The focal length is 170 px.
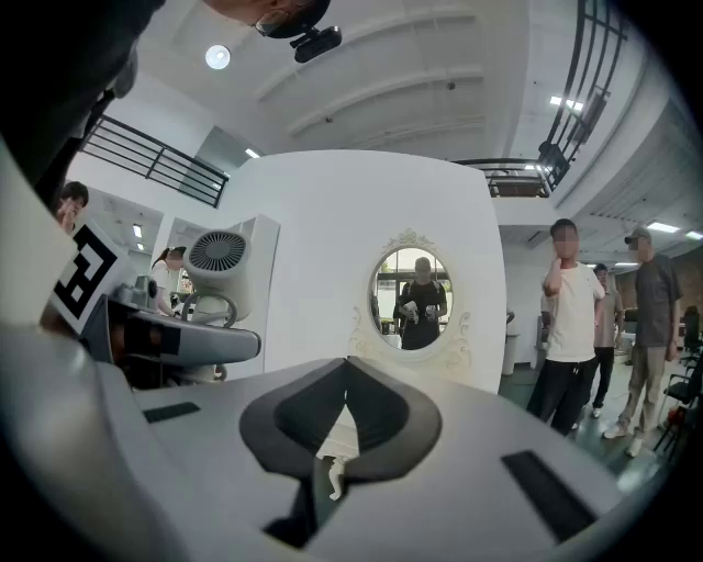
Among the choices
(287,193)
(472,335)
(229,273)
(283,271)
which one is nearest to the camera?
(229,273)

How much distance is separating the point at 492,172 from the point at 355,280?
3220mm

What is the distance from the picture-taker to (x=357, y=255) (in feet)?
3.390

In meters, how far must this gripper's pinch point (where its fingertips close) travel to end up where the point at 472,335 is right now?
0.855

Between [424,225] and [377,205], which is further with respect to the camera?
[377,205]

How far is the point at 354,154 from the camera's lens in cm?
125.2

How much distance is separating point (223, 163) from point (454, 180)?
5.417 metres

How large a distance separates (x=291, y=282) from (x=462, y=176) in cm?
142.7

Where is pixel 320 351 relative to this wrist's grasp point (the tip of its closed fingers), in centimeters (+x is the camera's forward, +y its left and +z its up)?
(93.4, 20.1, -43.8)

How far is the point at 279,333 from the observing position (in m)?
1.269

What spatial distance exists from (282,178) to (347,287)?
160.3cm

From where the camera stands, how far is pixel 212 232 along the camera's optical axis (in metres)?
0.140

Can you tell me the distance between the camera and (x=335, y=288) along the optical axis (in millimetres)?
1065

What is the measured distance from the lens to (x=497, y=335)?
62.8cm

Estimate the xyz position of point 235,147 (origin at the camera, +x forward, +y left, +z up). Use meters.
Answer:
(3.439, 3.325, 3.756)

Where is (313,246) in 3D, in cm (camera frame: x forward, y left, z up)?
(123.0, 28.8, 24.2)

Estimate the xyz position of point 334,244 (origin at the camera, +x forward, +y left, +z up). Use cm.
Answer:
(113.7, 11.8, 23.7)

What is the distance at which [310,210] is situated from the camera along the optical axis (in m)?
1.335

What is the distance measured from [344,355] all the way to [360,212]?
0.933m

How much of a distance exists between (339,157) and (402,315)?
1.435m

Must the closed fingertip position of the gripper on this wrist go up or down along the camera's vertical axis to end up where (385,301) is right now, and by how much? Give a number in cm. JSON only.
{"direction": "down", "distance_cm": 8.0}

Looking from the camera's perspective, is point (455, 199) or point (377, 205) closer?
point (455, 199)

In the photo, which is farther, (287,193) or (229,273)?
(287,193)

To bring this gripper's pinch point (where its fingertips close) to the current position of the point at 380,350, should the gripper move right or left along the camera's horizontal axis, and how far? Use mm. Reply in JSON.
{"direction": "right", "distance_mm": 166}

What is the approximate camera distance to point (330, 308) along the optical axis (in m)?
1.058

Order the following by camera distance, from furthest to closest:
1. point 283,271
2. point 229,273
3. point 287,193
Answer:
1. point 287,193
2. point 283,271
3. point 229,273

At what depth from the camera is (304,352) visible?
1104mm
